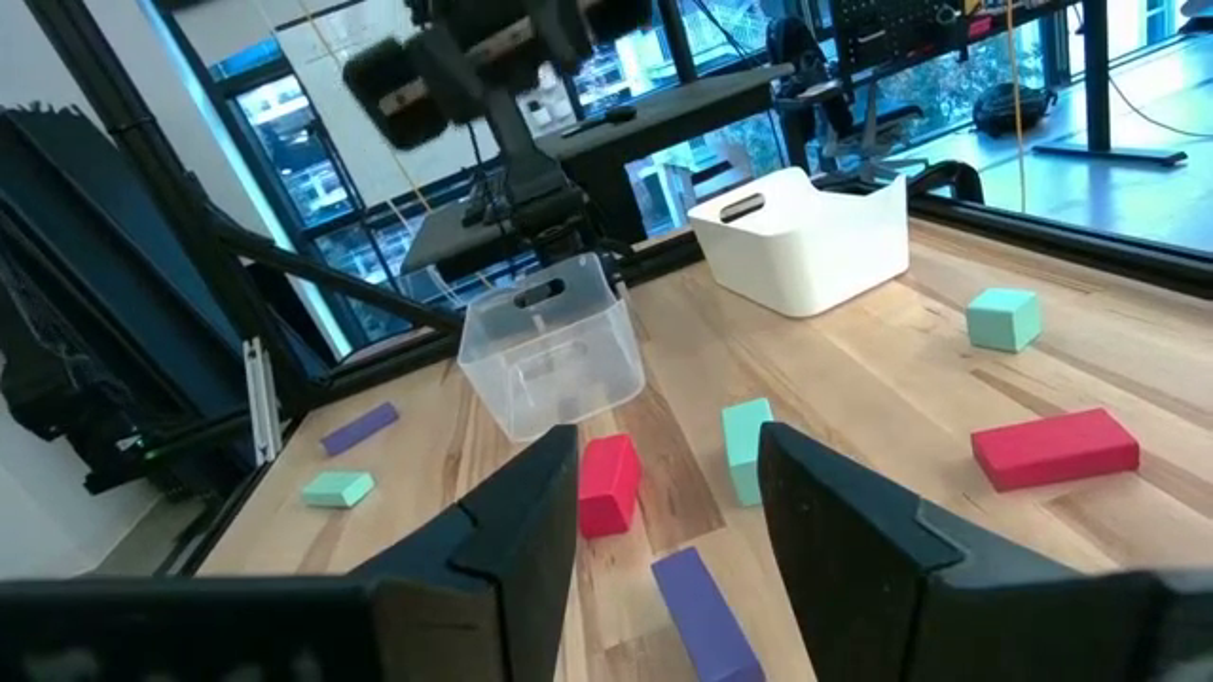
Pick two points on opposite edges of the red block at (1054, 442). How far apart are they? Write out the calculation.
Actual size: about 3.1 cm
Edge pixels: (1051, 418), (1061, 480)
Size in the image = sqrt((1061 - 1051)^2 + (480 - 418)^2) = 63 px
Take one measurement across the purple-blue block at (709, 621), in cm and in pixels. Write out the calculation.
Actual size: about 2.4 cm
Edge pixels: (681, 635), (731, 611)
Size in the image = sqrt((731 - 681)^2 + (635 - 611)^2) = 55 px
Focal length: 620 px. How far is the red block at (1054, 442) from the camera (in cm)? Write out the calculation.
Depth = focal length * actual size / size in the image = 620 * 3.1 / 63 = 30.5 cm
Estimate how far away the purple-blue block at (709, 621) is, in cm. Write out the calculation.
Depth = focal length * actual size / size in the image = 620 * 2.4 / 55 = 27.1 cm
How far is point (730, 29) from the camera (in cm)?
256.1
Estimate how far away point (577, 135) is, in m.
1.149
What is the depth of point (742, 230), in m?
0.526
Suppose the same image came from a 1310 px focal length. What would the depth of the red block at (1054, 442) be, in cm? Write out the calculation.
Depth = focal length * actual size / size in the image = 1310 * 3.1 / 63 = 64.5 cm
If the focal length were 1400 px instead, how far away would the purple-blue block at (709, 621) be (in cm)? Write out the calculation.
Depth = focal length * actual size / size in the image = 1400 * 2.4 / 55 = 61.1 cm
